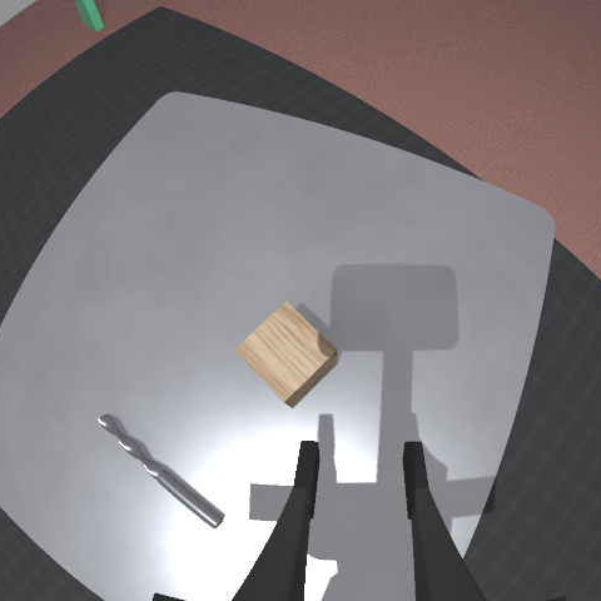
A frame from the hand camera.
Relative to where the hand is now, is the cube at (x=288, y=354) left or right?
Left
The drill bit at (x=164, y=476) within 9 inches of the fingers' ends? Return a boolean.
True
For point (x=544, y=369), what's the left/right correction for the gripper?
Right 4.2 inches
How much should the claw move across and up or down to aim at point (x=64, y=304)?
Left 7.7 inches / up 1.1 inches
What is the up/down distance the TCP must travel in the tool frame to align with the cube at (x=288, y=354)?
Up 1.0 inches
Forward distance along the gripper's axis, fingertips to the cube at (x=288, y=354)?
1.3 inches
